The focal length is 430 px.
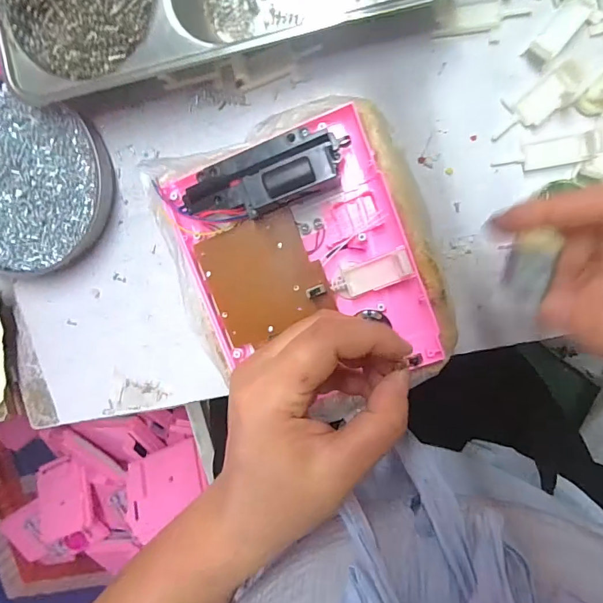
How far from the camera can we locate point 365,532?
0.223 m

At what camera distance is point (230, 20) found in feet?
0.918

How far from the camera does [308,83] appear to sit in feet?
0.952

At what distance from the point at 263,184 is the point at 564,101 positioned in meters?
0.191

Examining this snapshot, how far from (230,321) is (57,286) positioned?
0.156 m

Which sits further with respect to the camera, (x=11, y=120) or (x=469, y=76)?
(x=11, y=120)

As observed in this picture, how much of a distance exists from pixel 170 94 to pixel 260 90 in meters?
0.065

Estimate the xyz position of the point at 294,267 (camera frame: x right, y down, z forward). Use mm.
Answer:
(-4, -21, 270)

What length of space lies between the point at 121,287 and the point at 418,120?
247 mm

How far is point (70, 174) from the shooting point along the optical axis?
1.021ft

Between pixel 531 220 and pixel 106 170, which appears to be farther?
pixel 106 170

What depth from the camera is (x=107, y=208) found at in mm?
319

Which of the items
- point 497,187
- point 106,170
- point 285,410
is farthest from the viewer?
point 106,170

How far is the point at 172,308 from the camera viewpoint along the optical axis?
1.074 ft

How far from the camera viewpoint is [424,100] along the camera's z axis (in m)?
0.282

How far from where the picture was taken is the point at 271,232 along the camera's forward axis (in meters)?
0.268

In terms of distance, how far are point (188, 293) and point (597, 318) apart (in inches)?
8.77

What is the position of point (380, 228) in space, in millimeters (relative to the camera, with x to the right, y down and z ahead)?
(49, -46, 268)

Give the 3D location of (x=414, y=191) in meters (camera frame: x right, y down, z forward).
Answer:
(0.070, -0.068, 0.262)

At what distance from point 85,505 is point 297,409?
94.2 cm

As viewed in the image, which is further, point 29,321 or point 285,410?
point 29,321

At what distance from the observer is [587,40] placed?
262 millimetres

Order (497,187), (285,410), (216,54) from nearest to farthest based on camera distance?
(285,410) → (216,54) → (497,187)
